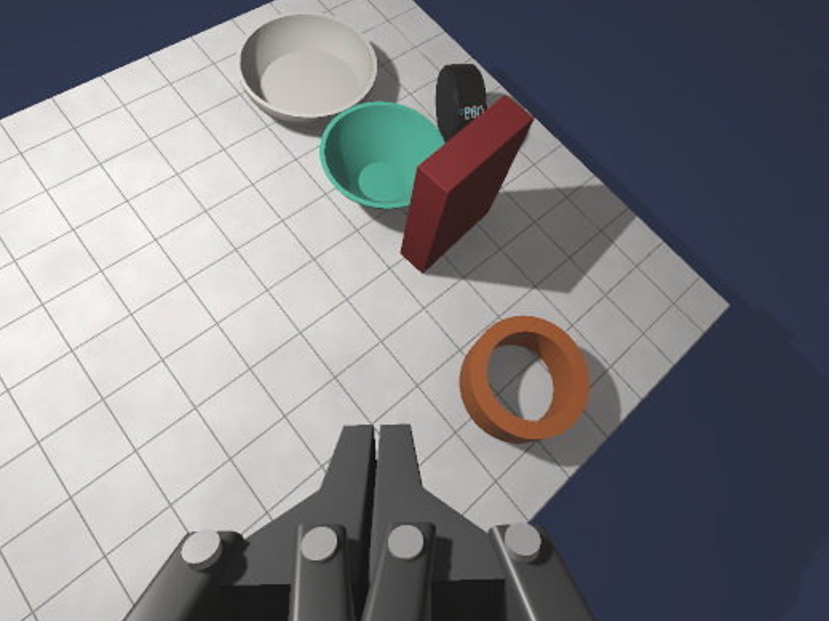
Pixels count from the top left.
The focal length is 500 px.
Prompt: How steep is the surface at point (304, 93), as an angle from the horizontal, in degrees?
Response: around 0 deg

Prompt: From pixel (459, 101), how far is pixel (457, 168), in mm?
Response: around 155mm

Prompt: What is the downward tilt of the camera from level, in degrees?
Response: around 71 deg

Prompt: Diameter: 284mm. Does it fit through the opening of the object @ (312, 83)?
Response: no

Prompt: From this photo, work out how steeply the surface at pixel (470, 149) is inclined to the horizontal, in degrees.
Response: around 0 deg

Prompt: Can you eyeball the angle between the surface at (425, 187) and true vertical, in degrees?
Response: around 0 deg

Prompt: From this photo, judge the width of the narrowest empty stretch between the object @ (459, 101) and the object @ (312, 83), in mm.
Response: around 66mm

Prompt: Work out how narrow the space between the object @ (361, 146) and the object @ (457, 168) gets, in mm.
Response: around 10mm

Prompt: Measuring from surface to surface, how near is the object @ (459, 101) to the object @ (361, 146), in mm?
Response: around 15mm

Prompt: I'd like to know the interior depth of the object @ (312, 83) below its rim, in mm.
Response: around 37mm

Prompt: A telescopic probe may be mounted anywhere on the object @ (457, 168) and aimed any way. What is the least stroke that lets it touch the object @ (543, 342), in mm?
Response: around 86mm

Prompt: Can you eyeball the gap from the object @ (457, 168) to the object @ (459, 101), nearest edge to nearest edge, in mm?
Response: around 41mm

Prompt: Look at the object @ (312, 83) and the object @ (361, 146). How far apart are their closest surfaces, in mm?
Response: around 12mm

